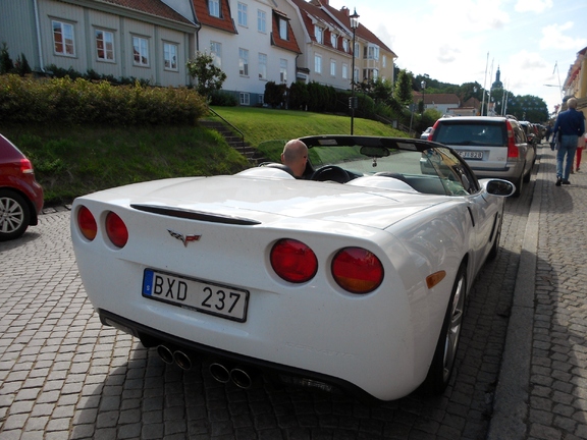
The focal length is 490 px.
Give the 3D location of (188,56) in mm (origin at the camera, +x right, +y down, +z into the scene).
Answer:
(-6410, -9952, 30177)

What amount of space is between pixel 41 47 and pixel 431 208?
942 inches

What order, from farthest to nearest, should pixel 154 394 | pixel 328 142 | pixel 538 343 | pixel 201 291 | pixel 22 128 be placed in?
pixel 22 128, pixel 328 142, pixel 538 343, pixel 154 394, pixel 201 291

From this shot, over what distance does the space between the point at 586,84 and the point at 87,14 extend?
43.7 meters

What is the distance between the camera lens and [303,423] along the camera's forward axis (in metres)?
2.48

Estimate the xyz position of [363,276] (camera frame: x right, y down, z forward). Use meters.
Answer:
(0.28, 0.22, 1.96)

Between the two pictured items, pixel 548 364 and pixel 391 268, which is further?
pixel 548 364

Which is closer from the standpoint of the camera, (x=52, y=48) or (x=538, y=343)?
(x=538, y=343)

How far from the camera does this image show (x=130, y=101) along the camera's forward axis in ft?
46.3

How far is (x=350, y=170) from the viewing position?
4115 mm

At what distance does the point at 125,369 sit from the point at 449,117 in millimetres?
9384

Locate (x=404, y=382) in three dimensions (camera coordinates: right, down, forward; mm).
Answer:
(471, 692, 2102)

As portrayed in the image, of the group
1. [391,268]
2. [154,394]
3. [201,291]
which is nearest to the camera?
[391,268]

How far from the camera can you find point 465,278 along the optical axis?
313 centimetres

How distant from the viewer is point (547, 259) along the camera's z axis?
5647mm

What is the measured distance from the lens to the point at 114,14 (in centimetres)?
2504

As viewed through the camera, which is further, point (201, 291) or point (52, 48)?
point (52, 48)

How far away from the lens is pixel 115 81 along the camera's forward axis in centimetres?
2449

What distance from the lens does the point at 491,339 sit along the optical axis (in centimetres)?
361

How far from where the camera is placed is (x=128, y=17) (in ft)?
84.3

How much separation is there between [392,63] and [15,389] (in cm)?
7024

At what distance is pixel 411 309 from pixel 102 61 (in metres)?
26.2

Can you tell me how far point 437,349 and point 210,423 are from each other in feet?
3.91
